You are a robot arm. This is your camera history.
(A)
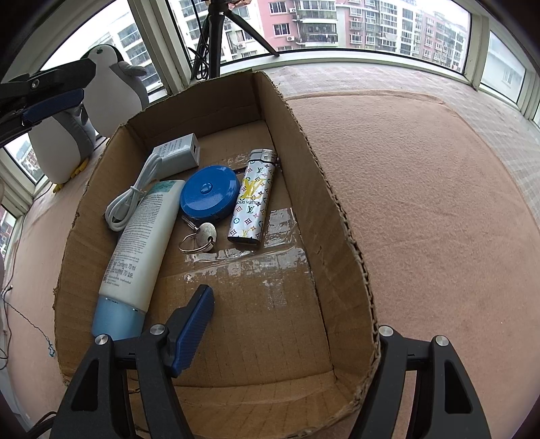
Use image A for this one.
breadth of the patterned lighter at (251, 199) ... 2.3 cm
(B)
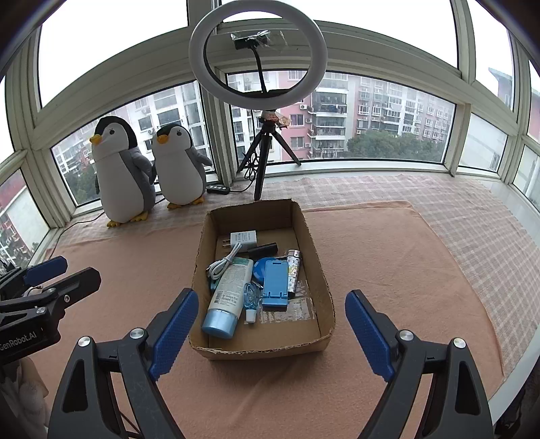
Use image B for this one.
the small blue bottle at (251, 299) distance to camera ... 30.2 cm
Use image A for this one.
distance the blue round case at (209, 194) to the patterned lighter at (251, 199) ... 3.5 cm
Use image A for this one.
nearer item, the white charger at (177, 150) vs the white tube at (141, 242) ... The white tube
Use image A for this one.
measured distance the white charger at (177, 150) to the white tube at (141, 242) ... 10.1 cm
